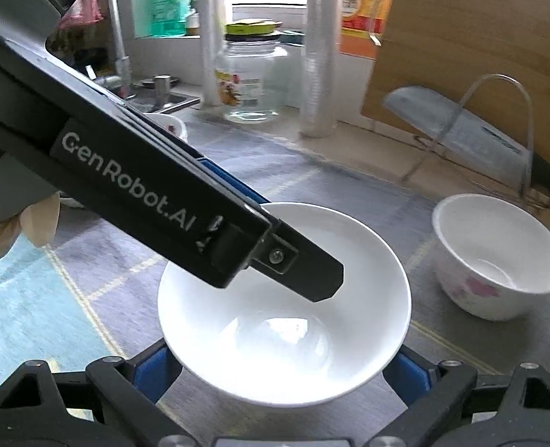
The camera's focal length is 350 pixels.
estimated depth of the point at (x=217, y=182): 8.4 centimeters
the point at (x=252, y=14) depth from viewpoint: 67.1 centimeters
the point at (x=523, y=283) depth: 23.1 centimeters
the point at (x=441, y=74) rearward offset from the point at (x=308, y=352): 18.6 centimeters
